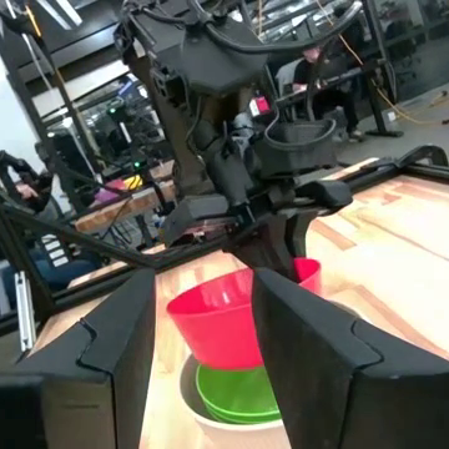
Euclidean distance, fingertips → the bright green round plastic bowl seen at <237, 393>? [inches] 8.1 in
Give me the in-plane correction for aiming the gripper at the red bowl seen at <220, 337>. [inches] 0.8 in to the right, 4.1 in down
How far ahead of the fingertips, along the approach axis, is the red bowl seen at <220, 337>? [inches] 4.8 in
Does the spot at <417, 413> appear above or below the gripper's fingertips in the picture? below
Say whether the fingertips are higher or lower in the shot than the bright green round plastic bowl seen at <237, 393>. higher
